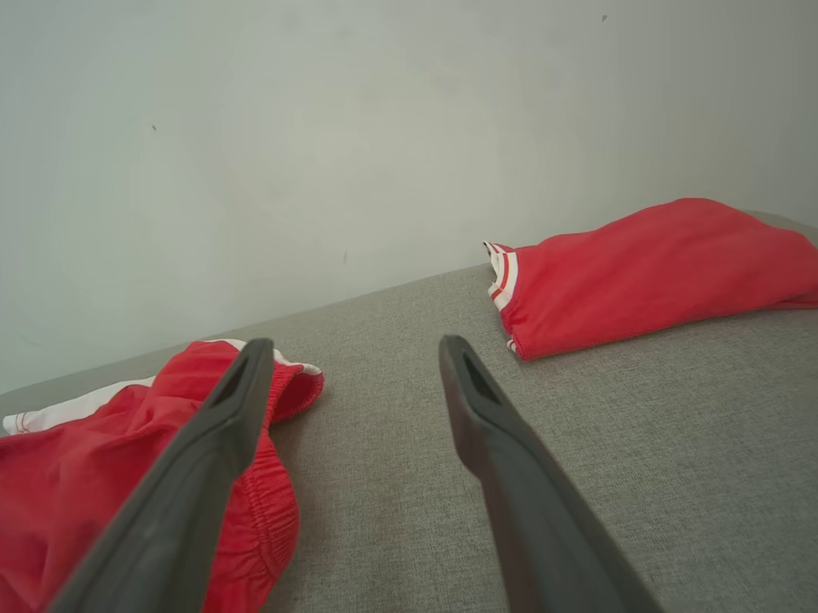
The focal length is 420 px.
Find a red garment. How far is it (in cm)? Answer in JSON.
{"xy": [687, 262], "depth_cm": 27.6}
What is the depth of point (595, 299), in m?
0.269
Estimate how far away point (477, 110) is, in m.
0.506
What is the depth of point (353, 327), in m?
0.375
